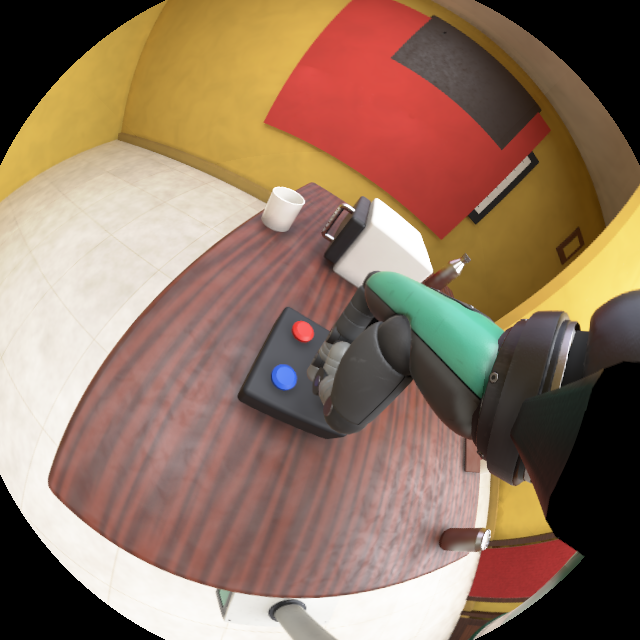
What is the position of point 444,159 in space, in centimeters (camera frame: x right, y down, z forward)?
(109.8, -141.6, 128.7)

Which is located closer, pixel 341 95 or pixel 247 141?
pixel 341 95

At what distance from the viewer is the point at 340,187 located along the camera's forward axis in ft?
5.96

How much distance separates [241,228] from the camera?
469mm

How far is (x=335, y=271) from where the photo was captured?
1.792 ft

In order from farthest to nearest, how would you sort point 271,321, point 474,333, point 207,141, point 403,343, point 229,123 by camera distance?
point 207,141 → point 229,123 → point 271,321 → point 403,343 → point 474,333

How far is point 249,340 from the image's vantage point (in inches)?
13.31

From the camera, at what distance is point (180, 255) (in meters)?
1.20

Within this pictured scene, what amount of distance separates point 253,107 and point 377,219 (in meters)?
2.21

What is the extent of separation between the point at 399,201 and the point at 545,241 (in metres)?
1.87

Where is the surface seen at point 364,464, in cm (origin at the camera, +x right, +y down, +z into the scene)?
(7.9, 25.5, 31.4)

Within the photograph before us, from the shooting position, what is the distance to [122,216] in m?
1.04

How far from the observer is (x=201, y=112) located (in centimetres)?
131.9

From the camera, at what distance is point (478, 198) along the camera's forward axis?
140.7cm

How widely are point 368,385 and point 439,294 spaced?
0.06m

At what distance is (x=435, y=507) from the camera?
31.4 centimetres

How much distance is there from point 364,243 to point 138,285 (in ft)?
4.19

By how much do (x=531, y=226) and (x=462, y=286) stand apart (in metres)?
1.17

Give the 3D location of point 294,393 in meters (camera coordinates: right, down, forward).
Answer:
(-0.033, 0.096, 0.266)

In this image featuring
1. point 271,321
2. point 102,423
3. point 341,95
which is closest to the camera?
point 102,423

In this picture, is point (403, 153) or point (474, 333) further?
point (403, 153)

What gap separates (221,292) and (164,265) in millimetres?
1153

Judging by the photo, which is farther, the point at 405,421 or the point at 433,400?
the point at 405,421
